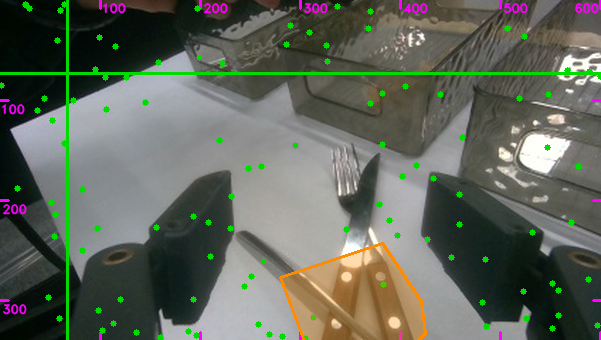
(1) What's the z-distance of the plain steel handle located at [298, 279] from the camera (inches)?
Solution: 7.4in
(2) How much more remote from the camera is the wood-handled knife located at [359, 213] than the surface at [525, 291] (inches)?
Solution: 5.8in
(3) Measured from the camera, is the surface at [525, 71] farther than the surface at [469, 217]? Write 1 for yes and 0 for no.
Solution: 1
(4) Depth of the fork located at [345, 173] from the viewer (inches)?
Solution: 10.2in
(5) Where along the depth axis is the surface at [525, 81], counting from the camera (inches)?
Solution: 10.6in
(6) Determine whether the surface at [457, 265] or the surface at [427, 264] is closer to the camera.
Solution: the surface at [457, 265]
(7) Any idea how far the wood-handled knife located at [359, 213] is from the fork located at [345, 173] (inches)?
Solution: 2.0in
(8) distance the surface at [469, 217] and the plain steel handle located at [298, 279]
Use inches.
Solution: 5.1in
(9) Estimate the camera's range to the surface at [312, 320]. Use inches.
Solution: 7.0in
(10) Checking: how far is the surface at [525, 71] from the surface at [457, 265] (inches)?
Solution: 9.8in
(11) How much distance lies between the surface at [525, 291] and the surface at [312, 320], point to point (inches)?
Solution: 5.1in
